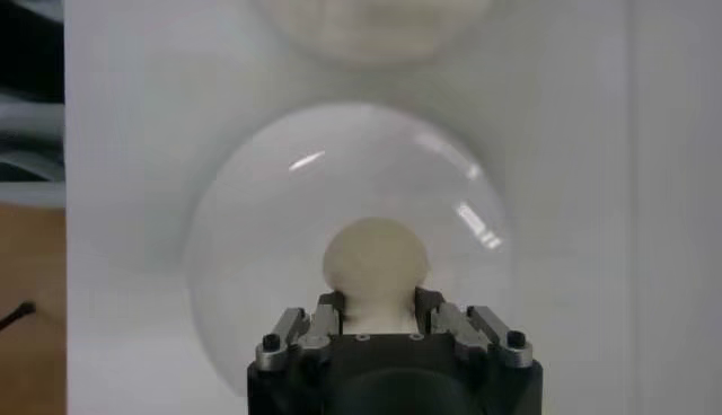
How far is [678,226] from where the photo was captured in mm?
420

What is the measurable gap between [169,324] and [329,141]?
0.761 feet

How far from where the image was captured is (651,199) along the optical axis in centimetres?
41.6

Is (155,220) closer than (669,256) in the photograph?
Yes

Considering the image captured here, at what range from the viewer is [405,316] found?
0.220 meters

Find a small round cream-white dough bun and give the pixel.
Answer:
(376, 262)

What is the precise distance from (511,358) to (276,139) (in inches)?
10.90

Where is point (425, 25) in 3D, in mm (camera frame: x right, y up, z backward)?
(65, 199, -390)

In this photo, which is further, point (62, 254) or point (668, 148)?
point (62, 254)

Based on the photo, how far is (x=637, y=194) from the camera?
418 mm

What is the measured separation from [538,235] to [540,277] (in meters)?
0.047

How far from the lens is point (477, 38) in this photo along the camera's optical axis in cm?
39.8

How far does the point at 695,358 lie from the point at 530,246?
23.8 cm

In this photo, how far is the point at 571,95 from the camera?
41.2 centimetres

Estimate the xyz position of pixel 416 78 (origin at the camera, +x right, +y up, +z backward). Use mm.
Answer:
(55, 143, -389)

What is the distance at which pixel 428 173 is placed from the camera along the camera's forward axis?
1.244ft

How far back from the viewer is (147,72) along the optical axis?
35.2 centimetres

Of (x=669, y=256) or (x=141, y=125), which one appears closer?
(x=141, y=125)
